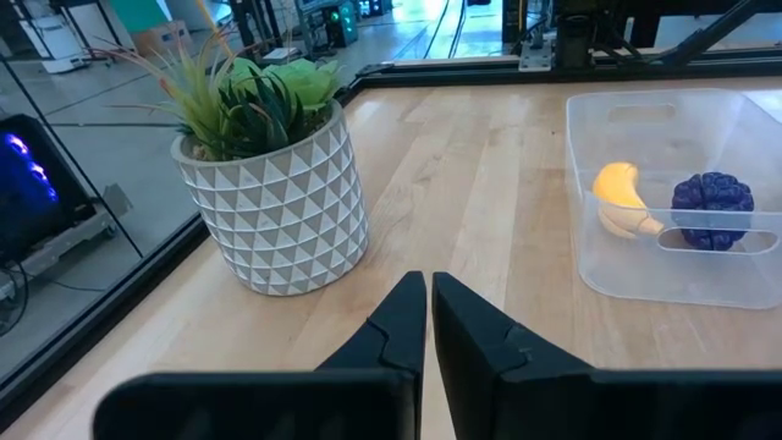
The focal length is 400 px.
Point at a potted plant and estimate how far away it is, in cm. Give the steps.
Location: (262, 150)
Edges: (188, 186), (339, 105)
Size in pixels = √((339 - 188)² + (186 - 105)²) = 171 px
Real size ≈ 12.6 cm
Depth = focal length · real size / size in pixels = 400 · 12.6 / 171 = 29.5 cm
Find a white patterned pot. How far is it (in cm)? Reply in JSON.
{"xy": [277, 199], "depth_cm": 27.8}
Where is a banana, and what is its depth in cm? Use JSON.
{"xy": [626, 221], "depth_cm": 24.9}
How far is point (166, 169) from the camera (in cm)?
251.4
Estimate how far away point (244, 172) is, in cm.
26.2
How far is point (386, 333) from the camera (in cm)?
7.0
